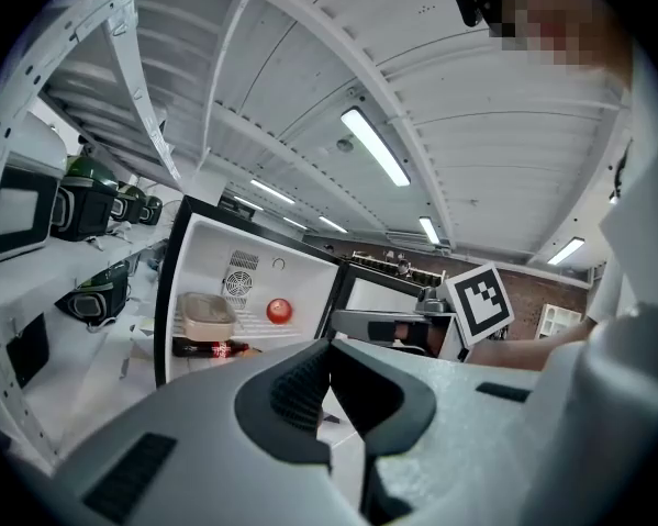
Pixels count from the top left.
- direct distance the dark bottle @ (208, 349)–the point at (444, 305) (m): 0.59
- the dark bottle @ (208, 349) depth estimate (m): 0.40
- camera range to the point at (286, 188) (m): 4.13
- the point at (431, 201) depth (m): 2.62
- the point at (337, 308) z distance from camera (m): 0.45
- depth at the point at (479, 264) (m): 3.35
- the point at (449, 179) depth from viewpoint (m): 1.89
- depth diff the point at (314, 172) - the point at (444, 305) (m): 2.81
